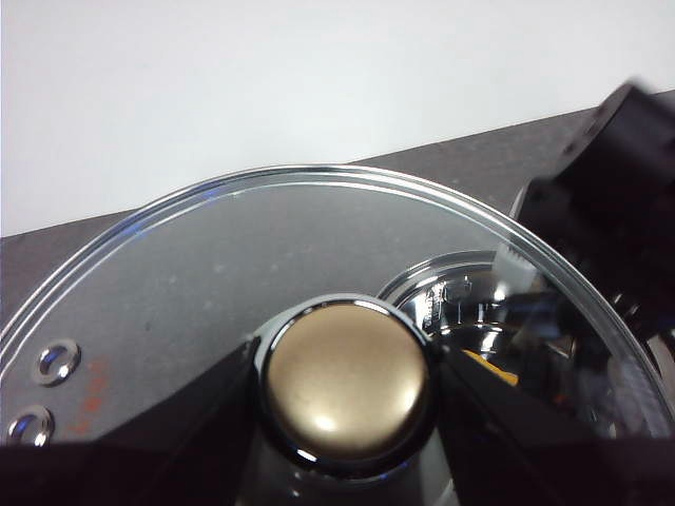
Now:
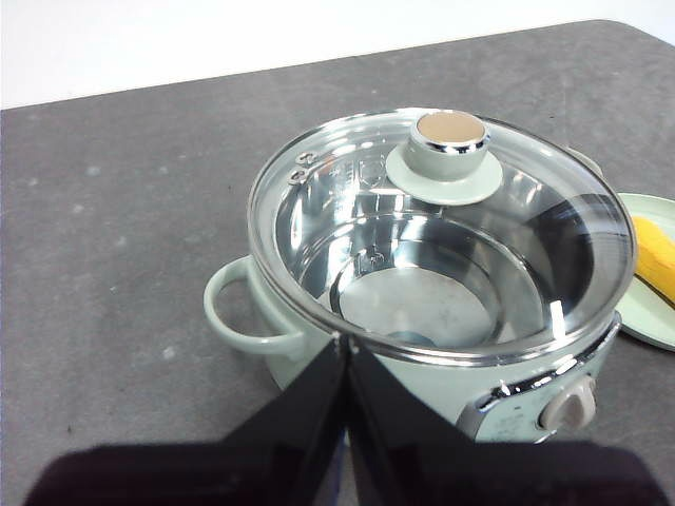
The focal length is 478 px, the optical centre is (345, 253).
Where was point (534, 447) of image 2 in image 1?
on the gripper
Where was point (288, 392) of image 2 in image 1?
on the gripper
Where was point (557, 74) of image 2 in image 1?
hidden
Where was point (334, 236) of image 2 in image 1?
hidden
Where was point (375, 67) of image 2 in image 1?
[456, 155]
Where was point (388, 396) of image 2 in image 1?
on the gripper
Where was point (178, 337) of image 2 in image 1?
hidden
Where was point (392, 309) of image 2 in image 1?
hidden
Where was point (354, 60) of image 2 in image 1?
[436, 148]
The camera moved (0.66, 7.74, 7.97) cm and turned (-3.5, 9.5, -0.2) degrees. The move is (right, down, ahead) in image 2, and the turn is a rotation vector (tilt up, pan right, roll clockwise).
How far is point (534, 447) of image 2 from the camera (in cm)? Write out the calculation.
Same point in image 1: it moves with the camera, so can't triangulate
Estimated depth ≈ 5.6 cm
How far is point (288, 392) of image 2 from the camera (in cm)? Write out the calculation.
Same point in image 1: it moves with the camera, so can't triangulate
Estimated depth ≈ 9.6 cm
